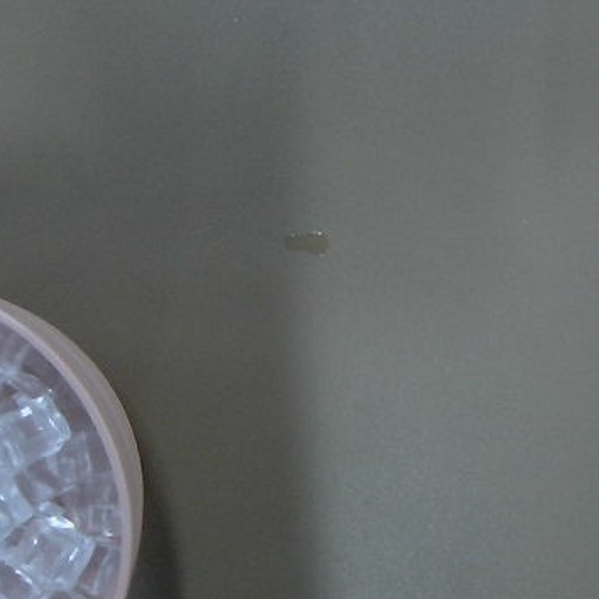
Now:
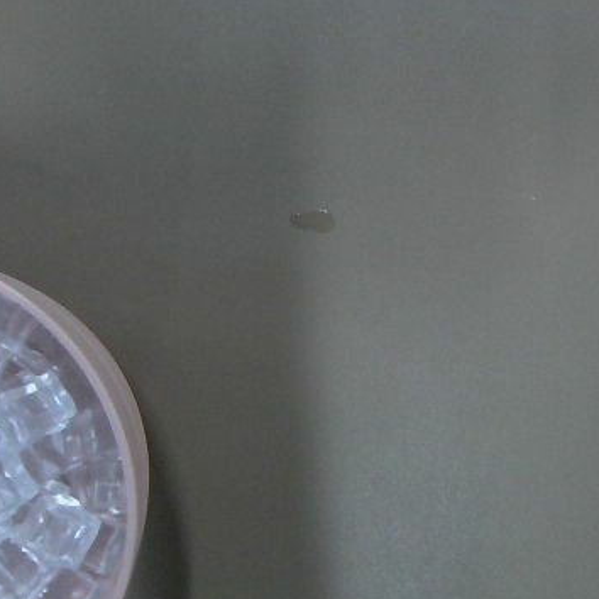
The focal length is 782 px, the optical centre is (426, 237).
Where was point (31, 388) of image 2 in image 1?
[26, 411]
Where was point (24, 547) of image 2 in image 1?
[18, 569]
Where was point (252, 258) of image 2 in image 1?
[247, 279]
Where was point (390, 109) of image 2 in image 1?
[384, 132]
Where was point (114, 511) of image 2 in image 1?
[108, 534]
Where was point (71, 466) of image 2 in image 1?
[66, 488]
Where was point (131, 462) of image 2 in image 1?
[125, 488]
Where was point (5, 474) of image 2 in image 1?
[0, 497]
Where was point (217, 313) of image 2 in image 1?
[211, 334]
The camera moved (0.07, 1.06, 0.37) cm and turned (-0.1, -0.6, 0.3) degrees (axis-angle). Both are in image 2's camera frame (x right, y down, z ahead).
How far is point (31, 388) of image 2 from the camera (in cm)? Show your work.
Same point in image 1: (26, 411)
Lens distortion: small
Corrected for the turn = (26, 411) rotated by (0.1, 0.6, -0.3) degrees = (37, 411)
Disparity in y = 411 - 388 = 23 px
Pixels from centre = 411 - 237 = 174 px
Depth = (focal length * move down - pixels from centre * move ahead) / disparity = (782 * 1.06 - 174 * 0.37) / 23 = (828.92 - 64.38) / 23 = 764.54 / 23 = 33.2 cm
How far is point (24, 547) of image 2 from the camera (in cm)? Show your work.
Same point in image 1: (18, 569)
Lens distortion: small
Corrected for the turn = (18, 569) rotated by (0.1, 0.6, -0.3) degrees = (30, 568)
Disparity in y = 568 - 547 = 21 px
Pixels from centre = 568 - 237 = 331 px
Depth = (focal length * move down - pixels from centre * move ahead) / disparity = (782 * 1.06 - 331 * 0.37) / 21 = (828.92 - 122.47) / 21 = 706.45 / 21 = 33.6 cm
